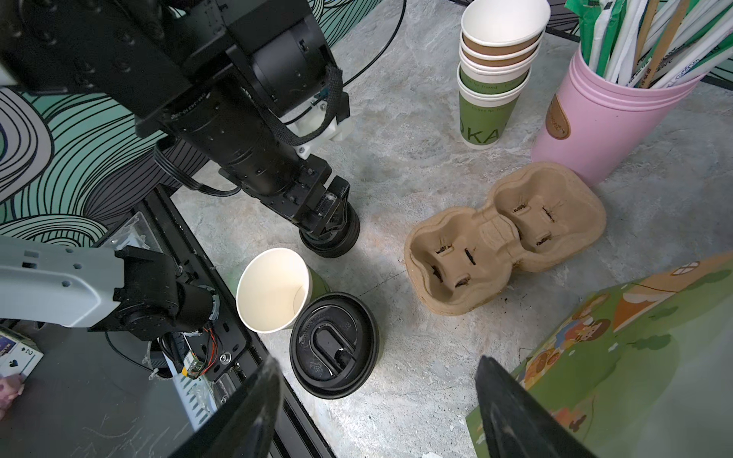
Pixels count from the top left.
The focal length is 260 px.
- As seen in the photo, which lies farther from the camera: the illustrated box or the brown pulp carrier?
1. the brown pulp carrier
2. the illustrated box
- 1
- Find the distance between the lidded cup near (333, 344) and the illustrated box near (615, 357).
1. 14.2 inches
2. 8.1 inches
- 2
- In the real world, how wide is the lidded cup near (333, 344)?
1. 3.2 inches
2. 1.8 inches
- 1
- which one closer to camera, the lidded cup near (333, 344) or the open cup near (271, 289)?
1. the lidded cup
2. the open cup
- 1
